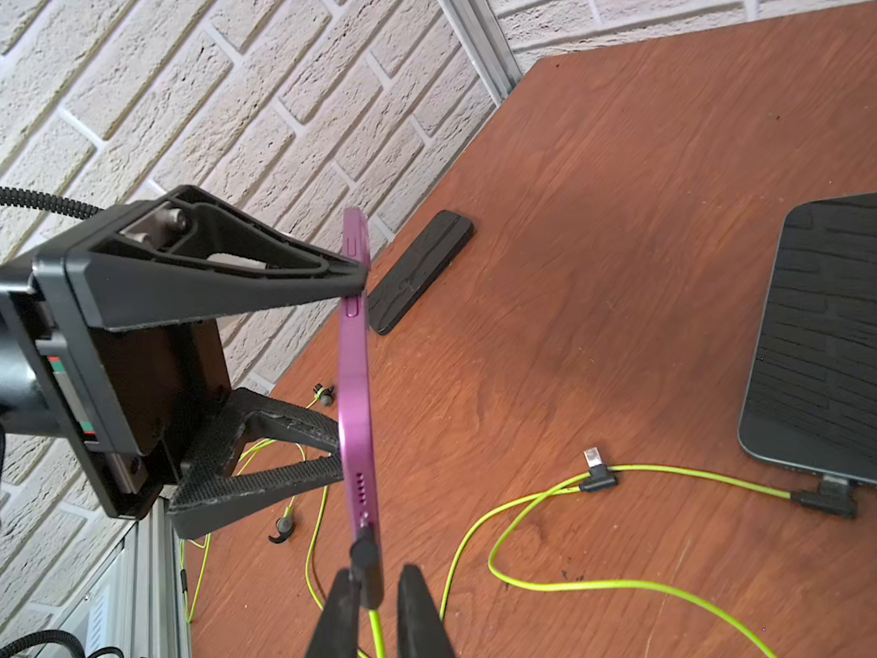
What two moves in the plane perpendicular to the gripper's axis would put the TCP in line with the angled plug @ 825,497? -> Shift 182mm right and 46mm down.
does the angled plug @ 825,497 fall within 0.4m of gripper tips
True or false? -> true
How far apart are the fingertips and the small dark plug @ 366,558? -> Distance is 10mm.
